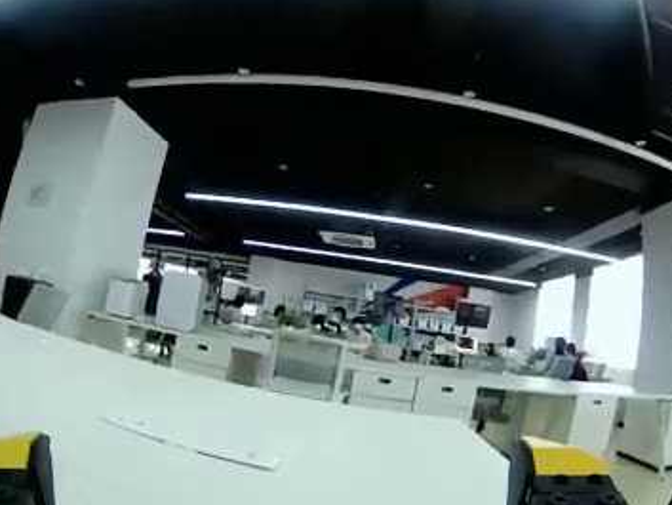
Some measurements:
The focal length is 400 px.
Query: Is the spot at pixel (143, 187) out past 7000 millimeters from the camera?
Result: No.
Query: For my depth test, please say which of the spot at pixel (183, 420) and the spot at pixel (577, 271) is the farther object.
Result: The spot at pixel (577, 271).
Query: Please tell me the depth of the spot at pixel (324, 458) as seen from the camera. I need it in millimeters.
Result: 608 millimeters.
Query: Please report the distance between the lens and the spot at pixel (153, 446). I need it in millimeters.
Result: 492 millimeters.
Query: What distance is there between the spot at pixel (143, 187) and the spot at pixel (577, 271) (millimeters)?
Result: 6052 millimeters.
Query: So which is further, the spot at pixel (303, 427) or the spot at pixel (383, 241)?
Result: The spot at pixel (383, 241).
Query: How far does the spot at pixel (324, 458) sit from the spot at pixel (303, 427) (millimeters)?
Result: 184 millimeters.
